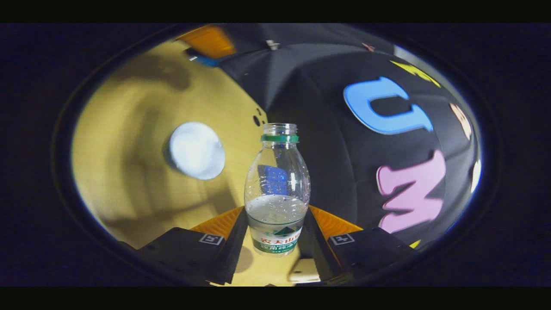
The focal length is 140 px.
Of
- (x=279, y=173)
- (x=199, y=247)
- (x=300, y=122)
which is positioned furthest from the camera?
(x=300, y=122)

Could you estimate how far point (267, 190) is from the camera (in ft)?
0.358

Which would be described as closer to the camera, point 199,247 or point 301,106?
point 199,247

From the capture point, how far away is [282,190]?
0.108 meters

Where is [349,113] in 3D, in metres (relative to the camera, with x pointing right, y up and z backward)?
(0.316, 0.258, -0.484)

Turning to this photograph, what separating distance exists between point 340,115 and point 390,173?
0.326 m

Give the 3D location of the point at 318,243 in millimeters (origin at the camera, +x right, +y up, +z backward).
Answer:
(32, -60, -83)

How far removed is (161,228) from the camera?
11.5cm

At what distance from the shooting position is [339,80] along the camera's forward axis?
456 mm

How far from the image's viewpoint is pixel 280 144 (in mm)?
110

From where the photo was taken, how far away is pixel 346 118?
49.3 centimetres

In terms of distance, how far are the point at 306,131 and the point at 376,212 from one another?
1.531 feet

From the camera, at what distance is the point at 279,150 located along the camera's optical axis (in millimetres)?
110

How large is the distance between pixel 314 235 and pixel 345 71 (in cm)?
71.0

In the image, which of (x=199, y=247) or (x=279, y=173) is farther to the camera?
(x=279, y=173)

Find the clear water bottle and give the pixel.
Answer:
(277, 189)

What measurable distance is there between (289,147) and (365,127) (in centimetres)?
52.4

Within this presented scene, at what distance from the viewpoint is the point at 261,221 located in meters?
0.113
